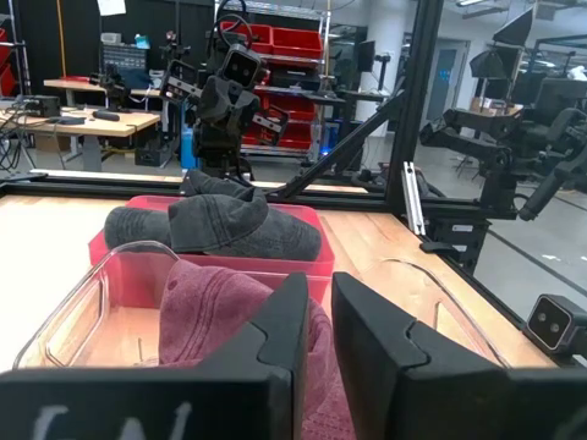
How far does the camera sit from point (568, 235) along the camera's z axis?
11.262 ft

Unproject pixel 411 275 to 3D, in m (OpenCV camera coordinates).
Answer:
(0.166, 0.079, 0.561)

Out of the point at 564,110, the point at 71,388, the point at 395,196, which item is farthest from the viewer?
the point at 395,196

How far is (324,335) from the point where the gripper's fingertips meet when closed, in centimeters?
14.6

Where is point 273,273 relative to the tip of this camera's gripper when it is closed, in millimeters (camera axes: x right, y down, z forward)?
(-30, 37, 318)

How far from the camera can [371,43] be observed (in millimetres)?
3518

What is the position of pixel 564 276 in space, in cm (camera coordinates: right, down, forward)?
(178.2, 37.5, 262.0)

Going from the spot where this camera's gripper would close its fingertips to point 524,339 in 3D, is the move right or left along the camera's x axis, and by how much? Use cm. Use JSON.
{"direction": "right", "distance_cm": 25.0}

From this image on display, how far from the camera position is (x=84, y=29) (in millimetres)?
3462

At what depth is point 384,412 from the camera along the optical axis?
65 mm

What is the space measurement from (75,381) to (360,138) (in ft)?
2.64

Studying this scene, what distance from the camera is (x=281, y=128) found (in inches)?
23.53

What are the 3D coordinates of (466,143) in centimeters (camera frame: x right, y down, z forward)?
(39.9, -17.6, 92.2)

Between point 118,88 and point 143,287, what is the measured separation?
296.9 centimetres

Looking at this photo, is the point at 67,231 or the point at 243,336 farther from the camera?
the point at 67,231

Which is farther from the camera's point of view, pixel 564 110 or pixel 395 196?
pixel 395 196

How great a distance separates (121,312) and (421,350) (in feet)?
1.34

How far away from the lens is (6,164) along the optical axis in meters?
2.13

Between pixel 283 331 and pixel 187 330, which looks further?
pixel 187 330

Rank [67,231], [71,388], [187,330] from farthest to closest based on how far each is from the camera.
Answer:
[67,231], [187,330], [71,388]

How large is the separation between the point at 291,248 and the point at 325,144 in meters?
3.45

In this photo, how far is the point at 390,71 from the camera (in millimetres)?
3548

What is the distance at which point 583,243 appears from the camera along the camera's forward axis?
128.98 inches

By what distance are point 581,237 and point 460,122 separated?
323.2 cm

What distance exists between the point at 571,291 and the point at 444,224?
2186 mm

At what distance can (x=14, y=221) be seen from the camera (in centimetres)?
58.3

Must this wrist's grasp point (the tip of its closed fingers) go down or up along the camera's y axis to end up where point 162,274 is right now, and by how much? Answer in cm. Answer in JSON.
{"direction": "down", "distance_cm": 3.6}
